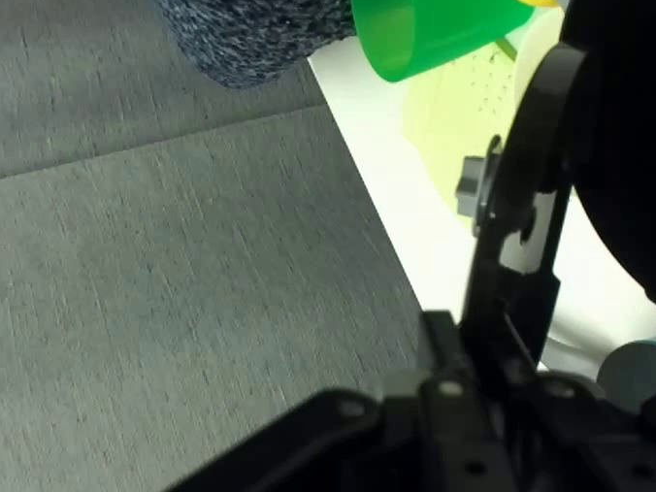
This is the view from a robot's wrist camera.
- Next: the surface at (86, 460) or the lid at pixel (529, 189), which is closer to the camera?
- The lid at pixel (529, 189)
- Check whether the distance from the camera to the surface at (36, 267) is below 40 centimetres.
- No
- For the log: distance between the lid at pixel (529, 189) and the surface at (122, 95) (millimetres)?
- ~987 millimetres
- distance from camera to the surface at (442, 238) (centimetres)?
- ~57.1 centimetres
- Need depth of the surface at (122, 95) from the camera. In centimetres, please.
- ~105.2 centimetres
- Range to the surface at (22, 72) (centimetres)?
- ~105.7 centimetres
